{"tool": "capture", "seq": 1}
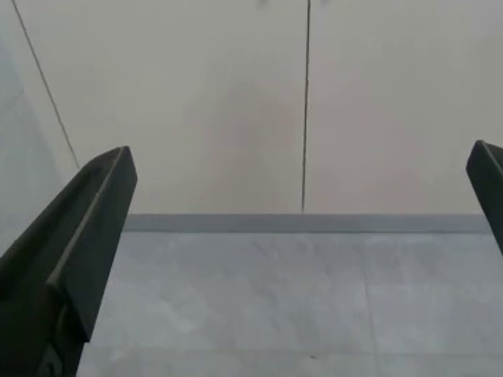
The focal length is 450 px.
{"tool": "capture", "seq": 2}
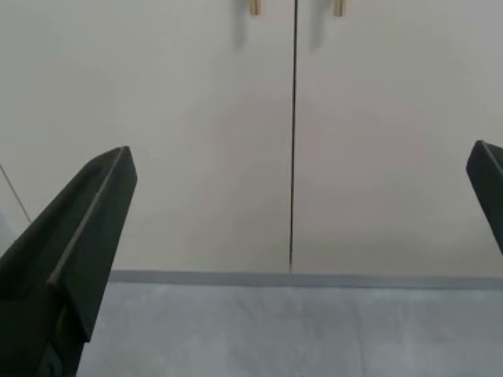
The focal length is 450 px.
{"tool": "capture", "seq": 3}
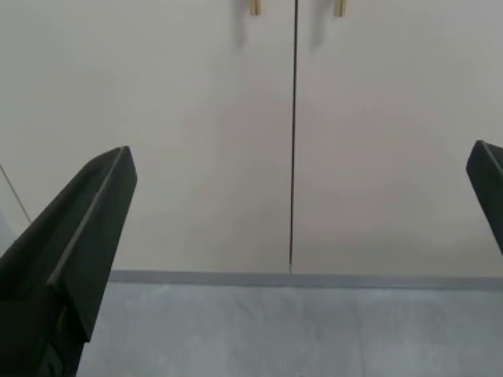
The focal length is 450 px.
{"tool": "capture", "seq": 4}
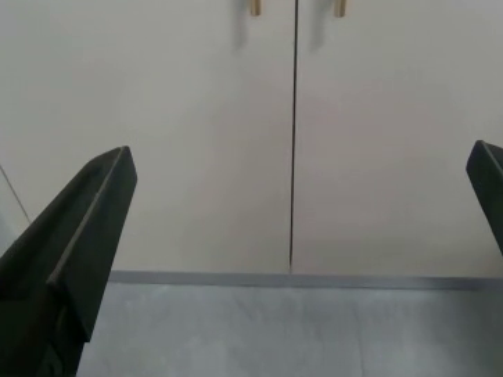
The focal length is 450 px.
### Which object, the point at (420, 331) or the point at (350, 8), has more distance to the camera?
point at (420, 331)

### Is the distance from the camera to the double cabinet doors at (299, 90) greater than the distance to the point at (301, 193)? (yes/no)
No

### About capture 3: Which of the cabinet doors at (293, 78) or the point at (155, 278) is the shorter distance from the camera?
cabinet doors at (293, 78)

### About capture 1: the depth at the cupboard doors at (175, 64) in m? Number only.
0.646

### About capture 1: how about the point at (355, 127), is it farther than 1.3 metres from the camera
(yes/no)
No

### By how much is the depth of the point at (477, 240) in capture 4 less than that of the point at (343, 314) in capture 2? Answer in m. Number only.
0.133

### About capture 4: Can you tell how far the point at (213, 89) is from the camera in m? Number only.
0.501

